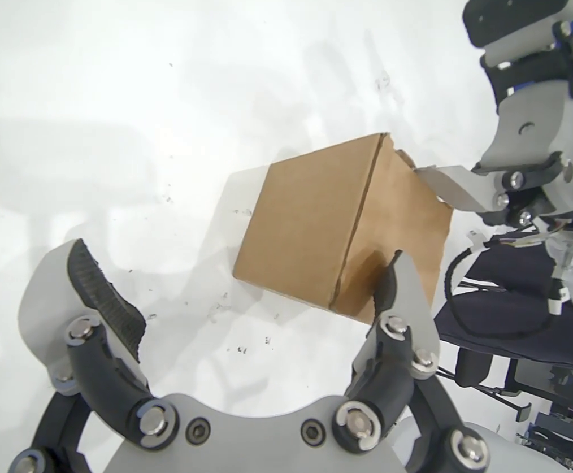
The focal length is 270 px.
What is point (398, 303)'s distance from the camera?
0.311 ft

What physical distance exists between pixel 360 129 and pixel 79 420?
0.837 ft

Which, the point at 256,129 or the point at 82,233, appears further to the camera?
the point at 256,129

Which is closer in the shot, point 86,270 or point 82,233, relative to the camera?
point 86,270

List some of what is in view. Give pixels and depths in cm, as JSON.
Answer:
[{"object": "carton", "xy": [331, 233], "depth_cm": 11.9}]

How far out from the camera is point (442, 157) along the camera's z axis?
1.114 feet

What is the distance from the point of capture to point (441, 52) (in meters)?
0.322

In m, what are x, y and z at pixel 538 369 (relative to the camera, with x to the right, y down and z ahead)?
(1.272, 0.669, 1.385)

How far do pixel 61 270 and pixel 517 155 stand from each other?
0.225 meters

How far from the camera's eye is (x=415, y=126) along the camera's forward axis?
0.295 m

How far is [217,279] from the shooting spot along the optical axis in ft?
0.533

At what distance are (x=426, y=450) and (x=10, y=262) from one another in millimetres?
163

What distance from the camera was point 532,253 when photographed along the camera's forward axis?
0.750 meters

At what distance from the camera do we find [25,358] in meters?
0.102

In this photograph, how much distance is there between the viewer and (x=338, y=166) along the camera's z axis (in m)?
0.131

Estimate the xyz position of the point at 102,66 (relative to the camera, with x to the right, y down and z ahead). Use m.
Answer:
(-0.087, -0.081, 0.117)

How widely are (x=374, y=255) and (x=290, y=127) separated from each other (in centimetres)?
11.5

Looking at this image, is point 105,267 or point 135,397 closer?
point 135,397
